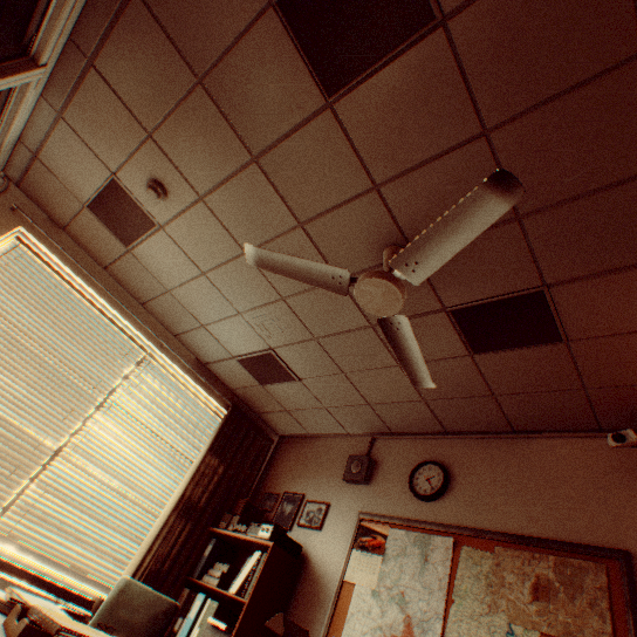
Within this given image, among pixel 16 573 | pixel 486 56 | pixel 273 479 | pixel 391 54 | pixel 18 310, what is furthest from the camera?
pixel 273 479

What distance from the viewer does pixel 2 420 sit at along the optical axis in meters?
3.56

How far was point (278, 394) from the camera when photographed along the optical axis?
482 cm

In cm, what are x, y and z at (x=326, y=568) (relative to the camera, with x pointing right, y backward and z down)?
(8, -368, 248)

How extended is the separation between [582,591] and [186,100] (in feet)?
13.8

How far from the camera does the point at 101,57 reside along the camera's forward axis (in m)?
2.55

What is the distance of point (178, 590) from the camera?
3.90 m

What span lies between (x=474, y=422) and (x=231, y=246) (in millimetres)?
2876

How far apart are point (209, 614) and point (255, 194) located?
12.4ft

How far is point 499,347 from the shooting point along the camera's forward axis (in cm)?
290

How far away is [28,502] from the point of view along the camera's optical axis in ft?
11.7

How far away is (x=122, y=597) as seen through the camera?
308cm

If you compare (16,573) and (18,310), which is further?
(18,310)

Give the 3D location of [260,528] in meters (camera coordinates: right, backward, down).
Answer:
(-0.59, -3.86, 2.18)

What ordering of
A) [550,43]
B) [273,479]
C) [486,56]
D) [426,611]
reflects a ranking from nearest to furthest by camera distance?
[550,43]
[486,56]
[426,611]
[273,479]

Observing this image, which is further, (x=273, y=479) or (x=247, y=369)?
(x=273, y=479)

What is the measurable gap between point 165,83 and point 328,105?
1.13 metres

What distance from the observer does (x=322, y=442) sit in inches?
200

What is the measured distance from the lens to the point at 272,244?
122 inches

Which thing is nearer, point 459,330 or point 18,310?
point 459,330

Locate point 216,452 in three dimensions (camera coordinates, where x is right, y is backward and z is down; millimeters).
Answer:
(-1272, -4697, 1678)

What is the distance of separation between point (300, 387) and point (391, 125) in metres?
3.10

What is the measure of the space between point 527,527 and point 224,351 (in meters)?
3.52
